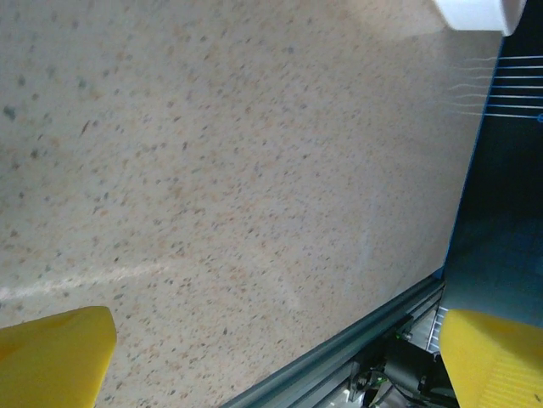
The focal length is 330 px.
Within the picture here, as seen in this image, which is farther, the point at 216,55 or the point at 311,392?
the point at 311,392

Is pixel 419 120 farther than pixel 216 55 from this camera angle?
Yes

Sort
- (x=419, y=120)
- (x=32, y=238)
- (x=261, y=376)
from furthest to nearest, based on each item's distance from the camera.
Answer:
(x=419, y=120) → (x=261, y=376) → (x=32, y=238)

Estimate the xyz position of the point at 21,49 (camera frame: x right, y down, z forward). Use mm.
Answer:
(-87, -53, 114)

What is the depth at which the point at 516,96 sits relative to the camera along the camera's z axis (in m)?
0.636

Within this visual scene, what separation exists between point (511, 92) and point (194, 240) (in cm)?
72.6

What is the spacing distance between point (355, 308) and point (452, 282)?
447mm

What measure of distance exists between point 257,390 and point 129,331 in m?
0.151

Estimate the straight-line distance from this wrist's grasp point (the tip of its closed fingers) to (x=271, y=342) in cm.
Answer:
19.8

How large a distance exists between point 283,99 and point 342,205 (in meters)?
0.128

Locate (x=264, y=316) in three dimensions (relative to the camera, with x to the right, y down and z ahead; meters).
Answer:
(-0.006, 0.088, 0.257)

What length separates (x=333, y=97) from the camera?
0.255 meters

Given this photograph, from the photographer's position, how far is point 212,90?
6.86 inches

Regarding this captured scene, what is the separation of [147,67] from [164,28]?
0.064ft

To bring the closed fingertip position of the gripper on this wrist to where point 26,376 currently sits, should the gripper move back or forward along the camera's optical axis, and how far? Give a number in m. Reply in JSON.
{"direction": "back", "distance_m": 0.030}

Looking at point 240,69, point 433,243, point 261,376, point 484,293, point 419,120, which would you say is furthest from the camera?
point 484,293

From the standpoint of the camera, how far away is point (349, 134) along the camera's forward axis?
11.27 inches

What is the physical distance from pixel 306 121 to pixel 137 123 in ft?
0.413

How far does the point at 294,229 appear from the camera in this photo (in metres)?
0.260

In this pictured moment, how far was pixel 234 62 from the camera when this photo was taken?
0.592 ft

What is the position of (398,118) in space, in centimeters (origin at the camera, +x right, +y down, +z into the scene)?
(13.6, -9.1, 35.4)

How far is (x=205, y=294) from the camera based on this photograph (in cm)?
20.5

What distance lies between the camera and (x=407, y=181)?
1.368 ft

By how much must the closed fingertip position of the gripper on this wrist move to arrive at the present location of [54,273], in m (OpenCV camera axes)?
(-0.093, -0.005, 0.045)

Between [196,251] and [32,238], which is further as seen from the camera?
[196,251]

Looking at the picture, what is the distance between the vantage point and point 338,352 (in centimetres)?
38.4

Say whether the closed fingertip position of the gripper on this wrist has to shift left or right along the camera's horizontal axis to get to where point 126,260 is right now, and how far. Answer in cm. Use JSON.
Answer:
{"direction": "left", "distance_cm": 7.2}
